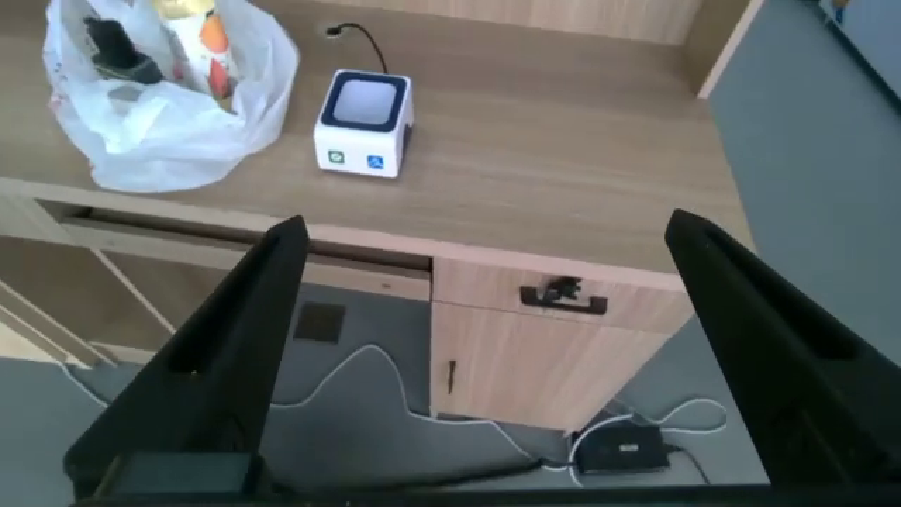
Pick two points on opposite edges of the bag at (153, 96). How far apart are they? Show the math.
True size ≈ 26.5 cm
Opposite edges: (52, 96), (289, 96)
Apparent size = 289 - 52 = 237 px
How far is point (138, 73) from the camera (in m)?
0.478
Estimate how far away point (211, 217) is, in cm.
51.1
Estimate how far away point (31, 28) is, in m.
0.674
